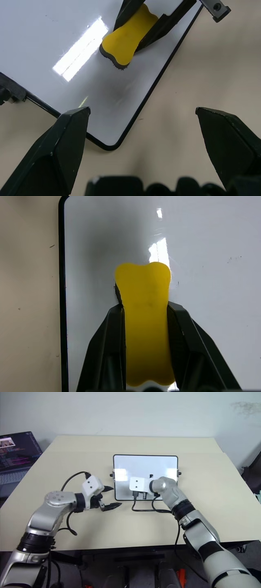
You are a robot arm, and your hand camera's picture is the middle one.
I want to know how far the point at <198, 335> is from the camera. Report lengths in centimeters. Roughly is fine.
~7 cm.
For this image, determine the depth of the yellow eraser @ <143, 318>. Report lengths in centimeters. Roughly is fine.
~8 cm.
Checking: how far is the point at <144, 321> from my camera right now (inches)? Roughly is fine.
~3 in.
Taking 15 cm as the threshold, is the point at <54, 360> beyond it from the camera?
No.
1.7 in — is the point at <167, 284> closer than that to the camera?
No.
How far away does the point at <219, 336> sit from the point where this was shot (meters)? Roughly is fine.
~0.11 m.
